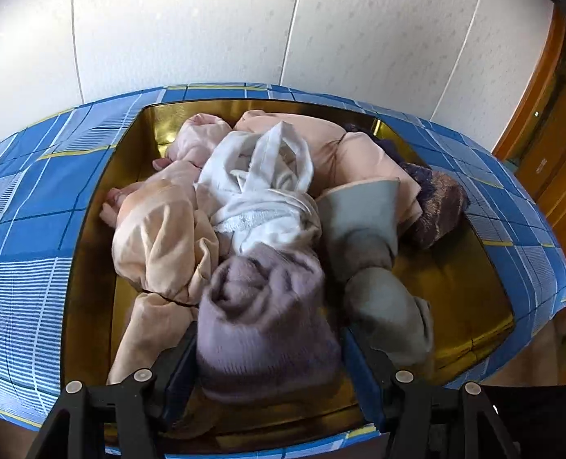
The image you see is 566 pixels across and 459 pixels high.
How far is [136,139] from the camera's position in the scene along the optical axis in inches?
8.14

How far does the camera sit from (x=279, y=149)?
14.8cm

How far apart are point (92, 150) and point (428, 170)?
0.363 metres

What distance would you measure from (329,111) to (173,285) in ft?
0.819

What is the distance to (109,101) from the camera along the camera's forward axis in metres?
0.312

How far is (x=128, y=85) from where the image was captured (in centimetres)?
35.9

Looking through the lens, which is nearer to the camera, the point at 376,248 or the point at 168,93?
the point at 376,248

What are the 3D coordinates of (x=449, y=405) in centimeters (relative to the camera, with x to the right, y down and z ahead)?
(5.7, 5.6, 5.3)

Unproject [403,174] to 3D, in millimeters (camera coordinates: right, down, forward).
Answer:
(94, -45, 177)

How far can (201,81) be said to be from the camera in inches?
15.99

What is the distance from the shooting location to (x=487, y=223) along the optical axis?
26.7 centimetres

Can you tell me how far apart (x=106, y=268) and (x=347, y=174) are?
0.610ft

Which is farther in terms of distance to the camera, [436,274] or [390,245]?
[436,274]

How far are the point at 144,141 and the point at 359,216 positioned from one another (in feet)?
0.738

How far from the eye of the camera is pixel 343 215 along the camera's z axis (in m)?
0.151

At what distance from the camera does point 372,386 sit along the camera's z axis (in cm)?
6.6

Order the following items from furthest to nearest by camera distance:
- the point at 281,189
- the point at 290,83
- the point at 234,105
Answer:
the point at 290,83, the point at 234,105, the point at 281,189
